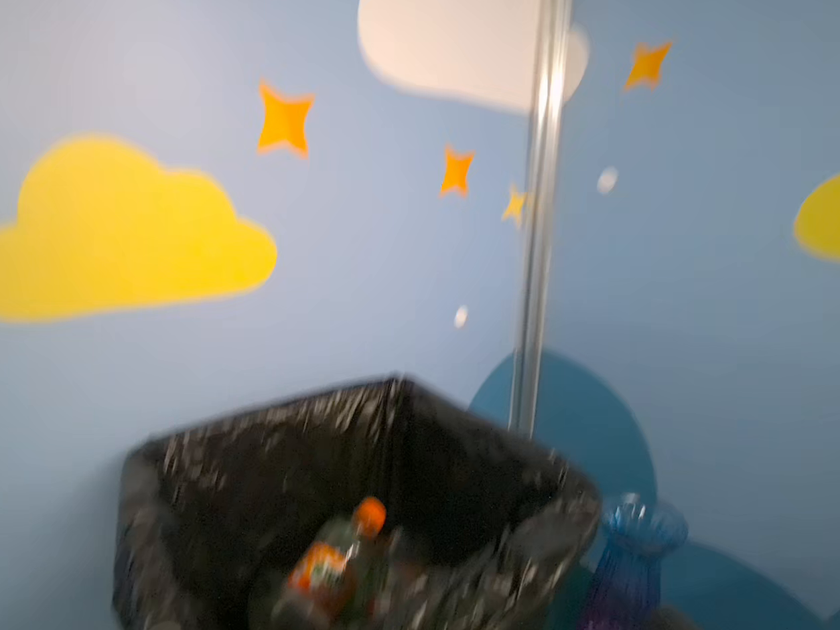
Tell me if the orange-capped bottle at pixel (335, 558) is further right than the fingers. No.
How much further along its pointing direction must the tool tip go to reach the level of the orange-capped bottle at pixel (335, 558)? Something like 25.4cm.
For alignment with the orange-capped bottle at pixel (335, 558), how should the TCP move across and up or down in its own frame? Go 6.7cm to the left and 26.5cm down.
